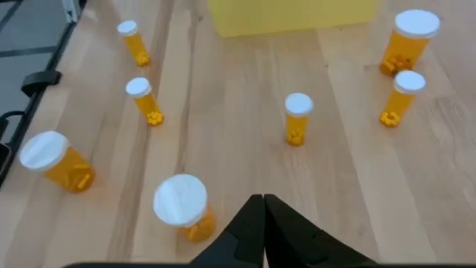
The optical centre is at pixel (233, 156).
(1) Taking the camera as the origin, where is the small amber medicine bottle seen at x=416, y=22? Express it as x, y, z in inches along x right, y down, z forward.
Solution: (7.9, -5.8, 12.0)
